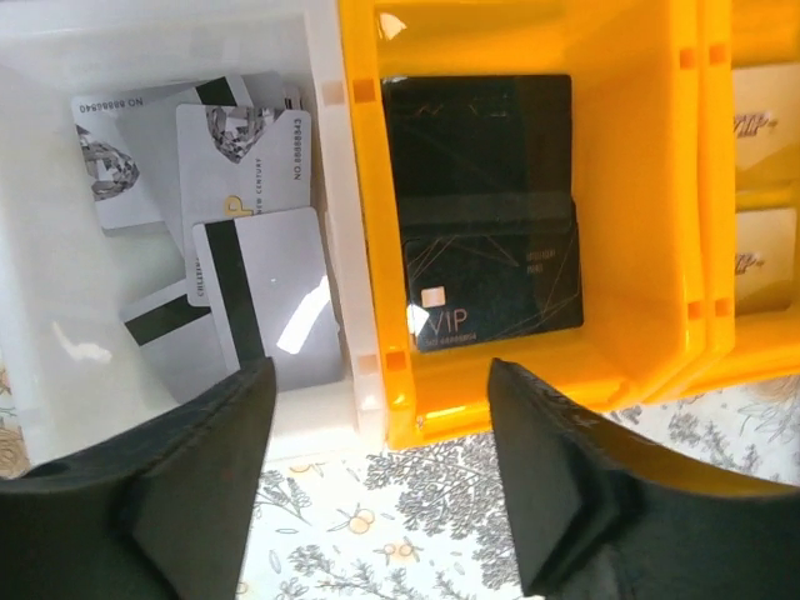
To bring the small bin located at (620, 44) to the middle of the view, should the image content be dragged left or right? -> left
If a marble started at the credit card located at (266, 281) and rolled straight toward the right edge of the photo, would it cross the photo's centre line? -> yes
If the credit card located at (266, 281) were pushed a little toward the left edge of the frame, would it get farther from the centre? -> yes
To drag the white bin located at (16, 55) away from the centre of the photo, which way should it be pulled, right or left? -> left
